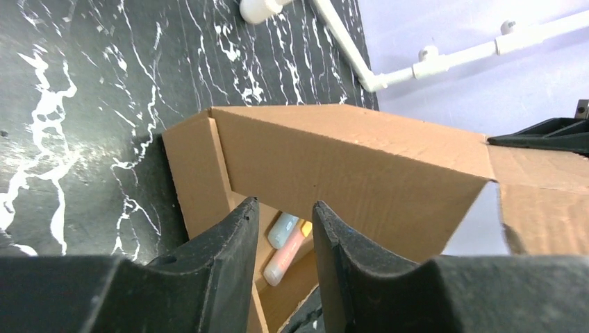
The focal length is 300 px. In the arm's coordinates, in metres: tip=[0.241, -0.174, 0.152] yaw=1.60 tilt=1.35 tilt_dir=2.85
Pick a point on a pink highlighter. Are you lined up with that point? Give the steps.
Pink highlighter: pixel (278, 263)
Going straight down, the gripper lands at: (135, 224)
Offset right in the picture ≈ 0.158 m
Offset up in the picture ≈ -0.029 m
Picture right, in the arm's axes = (cos(yaw), sin(yaw)) = (cos(1.60), sin(1.60)) = (-0.029, 1.000)
Picture up, in the arm's axes = (-sin(yaw), cos(yaw)) = (-1.000, -0.029)
Move = offset right × picture right + offset up × picture up = 0.158 × (-0.029, 1.000) + (-0.029) × (-1.000, -0.029) = (0.024, 0.159) m
Goal = tip + move = (0.241, -0.174) + (0.024, 0.159) = (0.265, -0.015) m
Length of the move = √(0.024² + 0.159²) = 0.161 m
Lined up (within 0.02 m)? 0.161 ≥ 0.02, so no
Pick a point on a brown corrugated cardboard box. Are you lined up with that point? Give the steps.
Brown corrugated cardboard box: pixel (397, 170)
Going straight down, the gripper lands at: (135, 224)
Offset right in the picture ≈ 0.034 m
Offset up in the picture ≈ 0.018 m
Picture right, in the arm's axes = (cos(yaw), sin(yaw)) = (cos(1.60), sin(1.60)) = (-0.029, 1.000)
Picture up, in the arm's axes = (-sin(yaw), cos(yaw)) = (-1.000, -0.029)
Move = offset right × picture right + offset up × picture up = 0.034 × (-0.029, 1.000) + 0.018 × (-1.000, -0.029) = (-0.019, 0.033) m
Goal = tip + move = (0.241, -0.174) + (-0.019, 0.033) = (0.222, -0.141) m
Length of the move = √((-0.019)² + 0.033²) = 0.038 m
Lined up (within 0.02 m)? 0.038 ≥ 0.02, so no
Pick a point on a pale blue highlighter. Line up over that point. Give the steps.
Pale blue highlighter: pixel (278, 234)
Going straight down, the gripper lands at: (135, 224)
Offset right in the picture ≈ 0.157 m
Offset up in the picture ≈ 0.003 m
Picture right, in the arm's axes = (cos(yaw), sin(yaw)) = (cos(1.60), sin(1.60)) = (-0.029, 1.000)
Picture up, in the arm's axes = (-sin(yaw), cos(yaw)) = (-1.000, -0.029)
Move = offset right × picture right + offset up × picture up = 0.157 × (-0.029, 1.000) + 0.003 × (-1.000, -0.029) = (-0.008, 0.157) m
Goal = tip + move = (0.241, -0.174) + (-0.008, 0.157) = (0.233, -0.017) m
Length of the move = √((-0.008)² + 0.157²) = 0.157 m
Lined up to begin with (within 0.02 m)? 0.157 ≥ 0.02, so no
